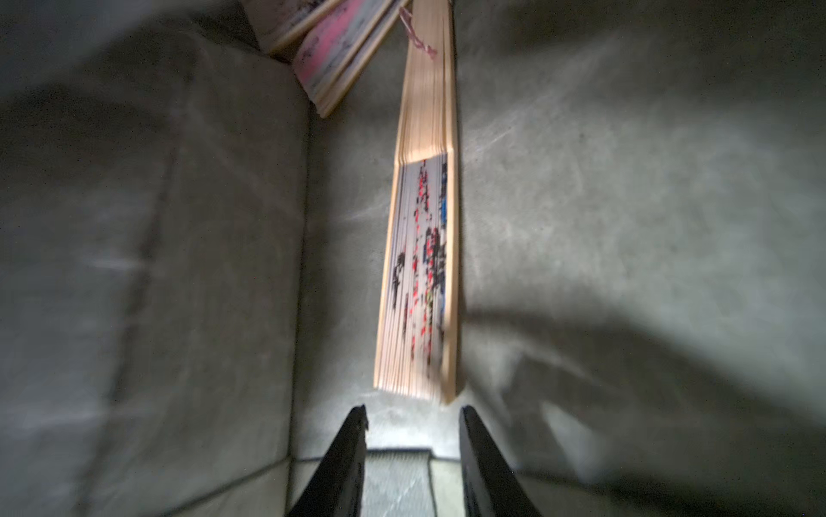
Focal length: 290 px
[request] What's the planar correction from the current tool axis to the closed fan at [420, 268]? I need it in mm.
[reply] The alignment correction needed for the closed fan at [420, 268] in gripper coordinates is 4 mm right and 22 mm up.
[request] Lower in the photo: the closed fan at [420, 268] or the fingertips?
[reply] The fingertips are lower in the photo.
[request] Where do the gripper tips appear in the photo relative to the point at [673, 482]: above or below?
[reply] The gripper tips appear above the point at [673, 482] in the photo.
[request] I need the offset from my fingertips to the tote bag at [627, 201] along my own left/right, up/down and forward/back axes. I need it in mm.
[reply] 71 mm right, 60 mm up and 32 mm forward to reach the tote bag at [627, 201].
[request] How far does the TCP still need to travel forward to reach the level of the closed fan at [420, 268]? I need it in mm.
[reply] That'd be 58 mm.
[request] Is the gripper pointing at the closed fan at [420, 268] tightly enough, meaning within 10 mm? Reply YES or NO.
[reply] NO
